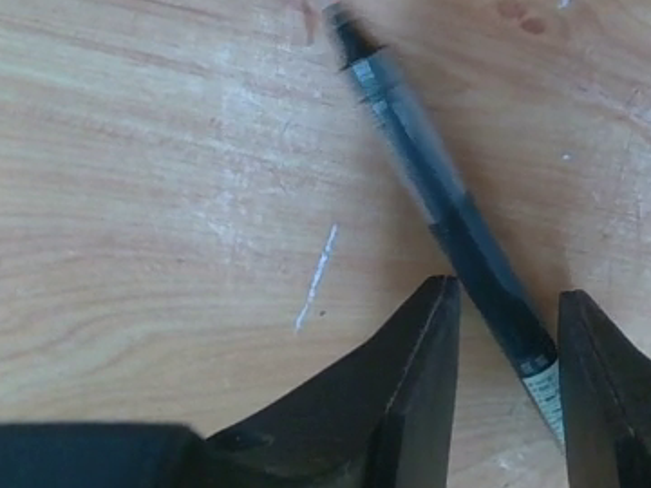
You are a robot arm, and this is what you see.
1. How far back from the lens is point [624, 9]? Give it in inches. No need to be exact.
5 inches
2. Any idea how far point [26, 64] is from point [360, 125]? Give it in inches. No need to be exact.
2 inches
3. Tell me the distance between point [337, 116] and point [460, 28]. Give it in inches. No need to be exact.
1 inch
4. So is point [26, 64] further from the camera than 4 inches, would you say? Yes or no?
yes
5. Any idea how far point [481, 308] is from point [178, 53]? Give it in inches. No need to be exact.
3 inches
6. So how far away from us is point [360, 125] in this picture? Give it in inches. No need to be exact.
6 inches
